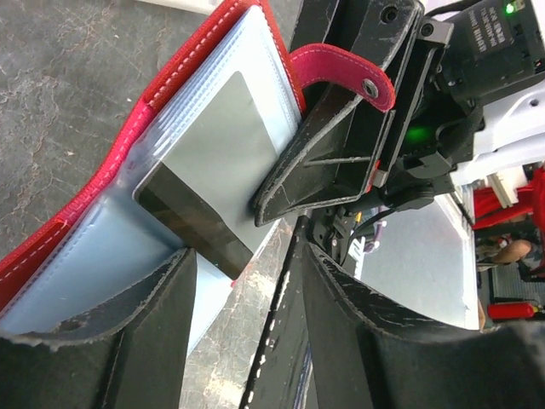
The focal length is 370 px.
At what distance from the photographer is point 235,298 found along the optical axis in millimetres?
328

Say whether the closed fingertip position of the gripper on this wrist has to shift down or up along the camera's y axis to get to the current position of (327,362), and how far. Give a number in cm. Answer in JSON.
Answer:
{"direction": "down", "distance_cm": 2.2}

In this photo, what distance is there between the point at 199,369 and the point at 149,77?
0.25 meters

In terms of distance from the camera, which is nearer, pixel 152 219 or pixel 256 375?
pixel 152 219

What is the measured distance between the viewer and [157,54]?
0.33 meters

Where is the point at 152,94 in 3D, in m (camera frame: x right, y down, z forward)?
(-0.037, -0.034, 0.110)

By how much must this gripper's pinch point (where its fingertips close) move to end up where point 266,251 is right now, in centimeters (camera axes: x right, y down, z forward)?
(0.3, 2.9, 22.4)

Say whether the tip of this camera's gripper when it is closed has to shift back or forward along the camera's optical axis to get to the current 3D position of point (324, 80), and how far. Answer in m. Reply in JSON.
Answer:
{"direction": "forward", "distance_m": 0.019}

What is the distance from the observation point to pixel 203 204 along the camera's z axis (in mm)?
131

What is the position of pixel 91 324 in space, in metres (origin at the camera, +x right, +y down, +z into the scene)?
(-0.036, 0.024, 0.071)

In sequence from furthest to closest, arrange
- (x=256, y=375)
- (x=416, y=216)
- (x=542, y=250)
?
(x=542, y=250) > (x=416, y=216) > (x=256, y=375)

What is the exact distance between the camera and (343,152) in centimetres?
20.3

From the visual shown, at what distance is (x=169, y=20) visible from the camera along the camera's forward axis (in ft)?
1.15

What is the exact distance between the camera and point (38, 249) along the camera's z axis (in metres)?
0.10

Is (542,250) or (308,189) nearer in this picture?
(308,189)

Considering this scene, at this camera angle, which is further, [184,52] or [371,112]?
[371,112]

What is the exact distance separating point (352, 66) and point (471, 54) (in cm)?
12.3

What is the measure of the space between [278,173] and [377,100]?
5.1 centimetres

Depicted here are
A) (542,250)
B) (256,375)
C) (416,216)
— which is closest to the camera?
(256,375)

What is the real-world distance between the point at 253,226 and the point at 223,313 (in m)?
0.17

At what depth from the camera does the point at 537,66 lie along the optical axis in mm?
224

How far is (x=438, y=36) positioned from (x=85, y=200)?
176mm

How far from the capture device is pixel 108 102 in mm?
279

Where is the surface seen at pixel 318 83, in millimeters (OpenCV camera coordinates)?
(22, -59, 183)

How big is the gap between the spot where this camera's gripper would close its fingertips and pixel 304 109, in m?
0.07

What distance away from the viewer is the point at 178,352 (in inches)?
4.20

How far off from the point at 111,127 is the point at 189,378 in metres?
0.20
